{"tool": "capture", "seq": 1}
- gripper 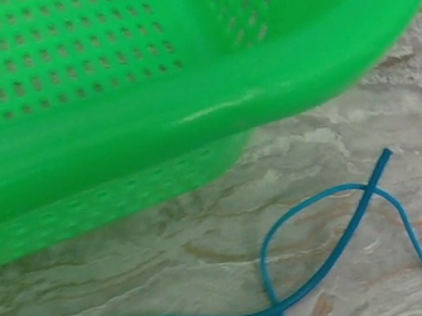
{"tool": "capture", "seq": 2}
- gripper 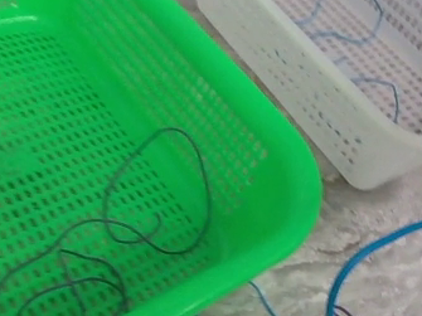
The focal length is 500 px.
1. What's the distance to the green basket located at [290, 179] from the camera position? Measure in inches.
11.0
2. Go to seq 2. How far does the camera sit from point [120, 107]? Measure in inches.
16.5
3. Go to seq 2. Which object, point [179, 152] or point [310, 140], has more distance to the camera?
point [310, 140]
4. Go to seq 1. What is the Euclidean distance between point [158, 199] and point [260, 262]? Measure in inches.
1.6
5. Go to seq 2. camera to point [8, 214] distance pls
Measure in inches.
13.4
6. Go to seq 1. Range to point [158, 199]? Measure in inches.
6.5
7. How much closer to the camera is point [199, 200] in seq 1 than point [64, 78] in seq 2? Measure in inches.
10.1
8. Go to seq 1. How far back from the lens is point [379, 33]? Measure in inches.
3.5
